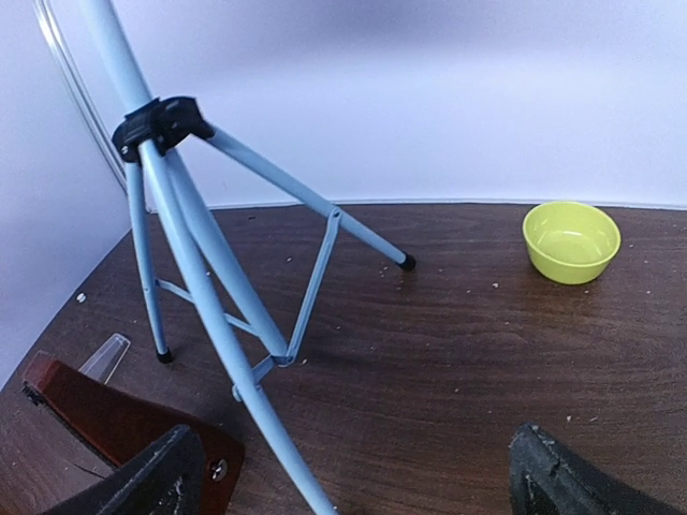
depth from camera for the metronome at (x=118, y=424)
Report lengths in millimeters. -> 194 millimeters
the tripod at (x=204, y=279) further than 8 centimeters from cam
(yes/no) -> yes
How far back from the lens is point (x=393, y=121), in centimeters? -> 49.7 centimeters
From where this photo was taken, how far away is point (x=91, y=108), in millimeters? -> 649 millimeters
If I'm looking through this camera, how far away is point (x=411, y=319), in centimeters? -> 38.1 centimeters
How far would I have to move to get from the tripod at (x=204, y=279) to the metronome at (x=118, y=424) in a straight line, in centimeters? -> 12.7 centimeters
